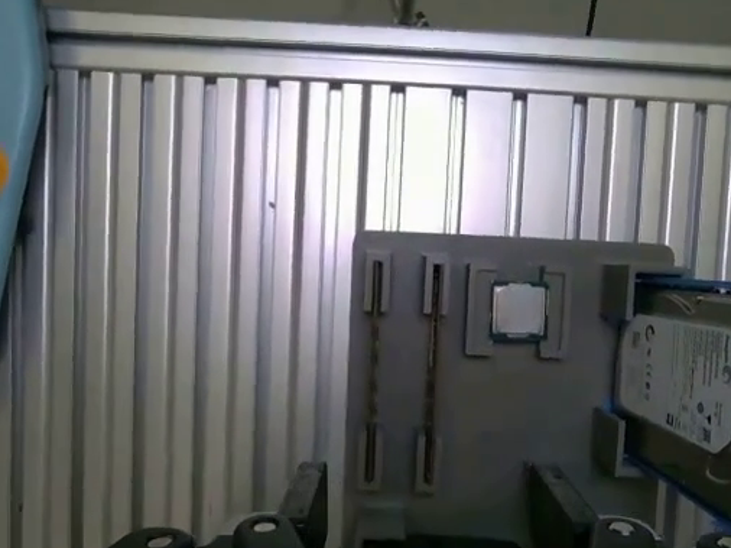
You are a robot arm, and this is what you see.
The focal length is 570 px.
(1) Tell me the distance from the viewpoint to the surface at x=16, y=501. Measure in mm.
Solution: Roughly 380 mm.
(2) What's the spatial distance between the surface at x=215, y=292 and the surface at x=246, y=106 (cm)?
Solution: Roughly 12.0 cm.
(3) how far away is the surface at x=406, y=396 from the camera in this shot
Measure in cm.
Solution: Roughly 36.0 cm.
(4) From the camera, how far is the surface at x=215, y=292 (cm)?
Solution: Roughly 37.2 cm.
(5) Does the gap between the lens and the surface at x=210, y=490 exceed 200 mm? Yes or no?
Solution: Yes.
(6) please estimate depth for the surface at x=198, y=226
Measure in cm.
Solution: Roughly 37.2 cm.
